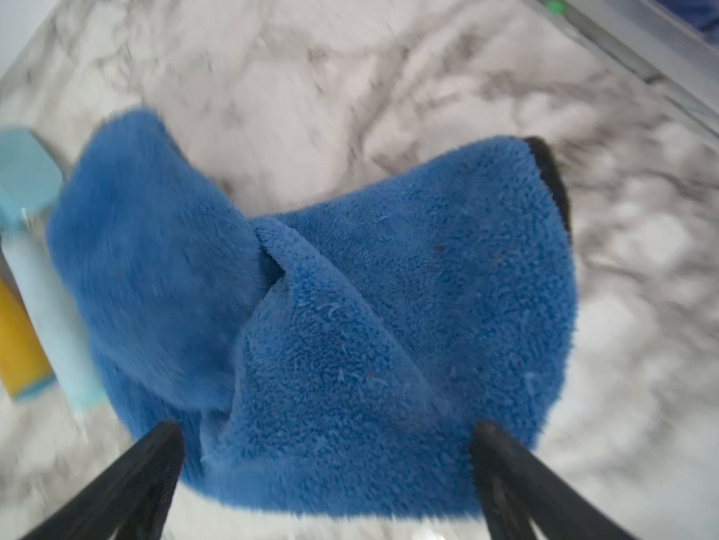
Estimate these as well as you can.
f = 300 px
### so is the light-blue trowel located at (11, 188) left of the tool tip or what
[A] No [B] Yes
B

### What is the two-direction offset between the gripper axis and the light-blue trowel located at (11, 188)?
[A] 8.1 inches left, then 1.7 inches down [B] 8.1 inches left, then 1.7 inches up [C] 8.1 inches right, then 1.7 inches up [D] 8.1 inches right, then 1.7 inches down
B

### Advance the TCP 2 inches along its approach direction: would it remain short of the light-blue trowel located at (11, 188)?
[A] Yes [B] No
A

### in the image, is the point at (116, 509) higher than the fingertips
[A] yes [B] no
B

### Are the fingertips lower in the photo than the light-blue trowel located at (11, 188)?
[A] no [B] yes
B

